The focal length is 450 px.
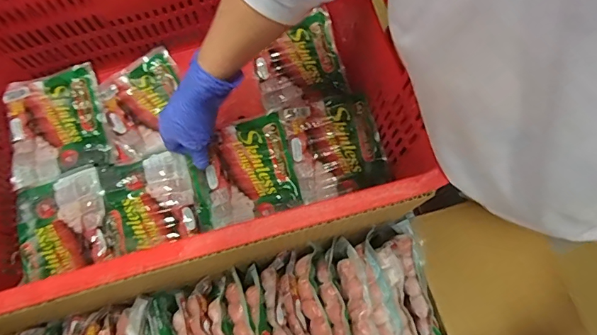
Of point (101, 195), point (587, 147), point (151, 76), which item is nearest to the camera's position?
point (587, 147)

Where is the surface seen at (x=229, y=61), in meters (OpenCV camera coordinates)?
(-0.068, -0.104, 0.438)

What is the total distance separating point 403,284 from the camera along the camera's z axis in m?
0.480

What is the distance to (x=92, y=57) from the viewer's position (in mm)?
623

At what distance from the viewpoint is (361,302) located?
18.81 inches

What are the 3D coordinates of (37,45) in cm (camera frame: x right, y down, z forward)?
(-33.7, -15.7, 56.7)

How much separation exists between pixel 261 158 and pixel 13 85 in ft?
1.185

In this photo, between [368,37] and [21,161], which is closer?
[368,37]

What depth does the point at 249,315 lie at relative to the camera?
0.480 meters

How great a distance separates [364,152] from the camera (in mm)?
589

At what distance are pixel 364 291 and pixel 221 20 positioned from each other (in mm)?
308

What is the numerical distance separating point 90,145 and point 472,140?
50.4cm

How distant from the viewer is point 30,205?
1.813 ft

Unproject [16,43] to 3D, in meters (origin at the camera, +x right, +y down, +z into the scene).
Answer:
(-0.361, -0.159, 0.562)

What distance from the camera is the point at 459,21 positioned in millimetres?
223

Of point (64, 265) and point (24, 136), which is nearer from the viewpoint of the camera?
point (64, 265)

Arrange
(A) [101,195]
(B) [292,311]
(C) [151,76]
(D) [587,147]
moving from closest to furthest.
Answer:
1. (D) [587,147]
2. (B) [292,311]
3. (A) [101,195]
4. (C) [151,76]

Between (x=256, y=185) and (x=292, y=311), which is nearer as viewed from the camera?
(x=292, y=311)

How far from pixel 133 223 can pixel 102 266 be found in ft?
0.720

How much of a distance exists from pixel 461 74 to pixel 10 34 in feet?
1.778

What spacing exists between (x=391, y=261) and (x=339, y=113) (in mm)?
214

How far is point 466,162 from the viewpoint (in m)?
0.319

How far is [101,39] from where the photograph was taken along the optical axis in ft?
1.976
